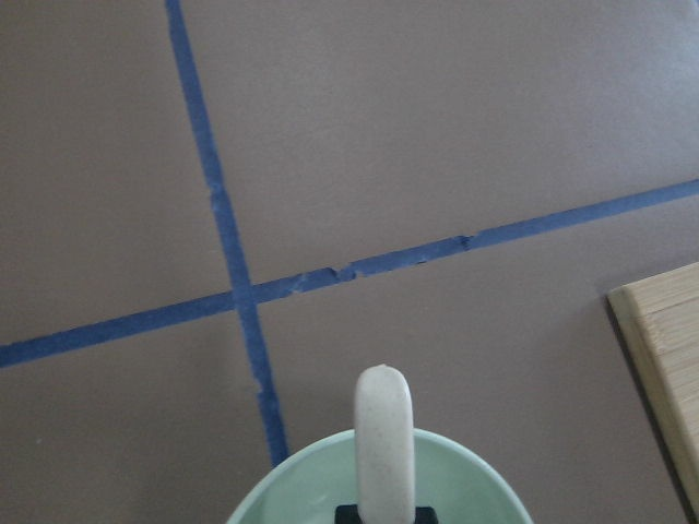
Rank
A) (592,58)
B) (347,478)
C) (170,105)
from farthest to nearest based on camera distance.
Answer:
(592,58) → (170,105) → (347,478)

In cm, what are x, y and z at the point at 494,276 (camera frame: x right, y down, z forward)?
(8.2, 0.7, 29.1)

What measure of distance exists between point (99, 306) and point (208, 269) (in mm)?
53

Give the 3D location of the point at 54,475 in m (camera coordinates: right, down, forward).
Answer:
(-0.129, 0.092, 0.220)

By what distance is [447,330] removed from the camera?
0.906ft

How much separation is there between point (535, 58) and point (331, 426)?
273 millimetres

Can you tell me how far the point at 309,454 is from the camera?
0.633 ft

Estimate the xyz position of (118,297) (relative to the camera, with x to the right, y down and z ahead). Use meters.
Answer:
(-0.112, 0.016, 0.246)

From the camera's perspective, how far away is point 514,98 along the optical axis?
0.33 metres

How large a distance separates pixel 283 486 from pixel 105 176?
6.96 inches

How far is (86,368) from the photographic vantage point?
0.23m

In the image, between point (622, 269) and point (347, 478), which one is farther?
point (622, 269)

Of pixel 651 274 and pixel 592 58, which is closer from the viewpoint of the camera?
pixel 651 274

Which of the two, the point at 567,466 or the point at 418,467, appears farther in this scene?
the point at 567,466

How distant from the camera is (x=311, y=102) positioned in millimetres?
297

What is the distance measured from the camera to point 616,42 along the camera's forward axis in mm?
362

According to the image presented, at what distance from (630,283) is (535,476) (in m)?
0.12

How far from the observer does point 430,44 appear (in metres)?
0.33

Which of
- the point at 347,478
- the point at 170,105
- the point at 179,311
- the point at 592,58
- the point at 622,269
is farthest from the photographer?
the point at 592,58

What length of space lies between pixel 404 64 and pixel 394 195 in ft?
0.29

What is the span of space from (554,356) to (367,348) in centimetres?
10.8

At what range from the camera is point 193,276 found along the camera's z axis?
0.839ft

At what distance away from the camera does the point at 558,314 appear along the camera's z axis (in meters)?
0.29
